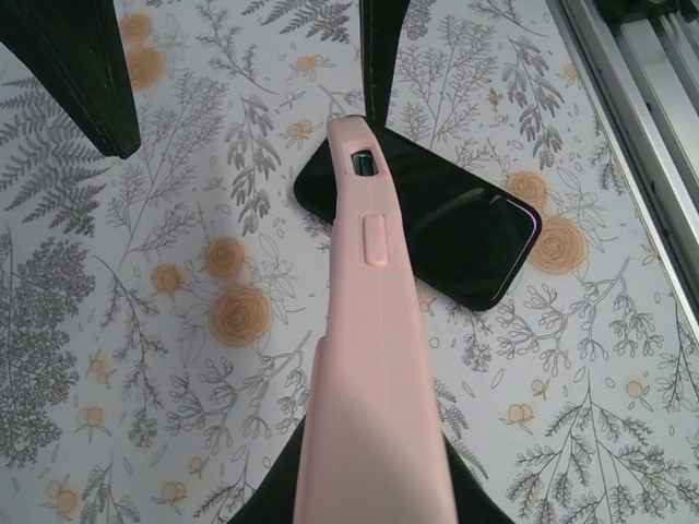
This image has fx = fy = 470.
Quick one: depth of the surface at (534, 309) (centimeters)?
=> Looks like 28.6 cm.
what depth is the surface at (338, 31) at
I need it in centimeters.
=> 36.0 cm.
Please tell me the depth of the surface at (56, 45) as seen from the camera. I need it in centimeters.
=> Roughly 12.5 cm.
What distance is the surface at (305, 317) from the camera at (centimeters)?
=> 29.5 cm, roughly.
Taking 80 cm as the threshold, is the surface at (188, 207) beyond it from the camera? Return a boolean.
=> false
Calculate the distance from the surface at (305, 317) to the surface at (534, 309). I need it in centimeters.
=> 14.1 cm
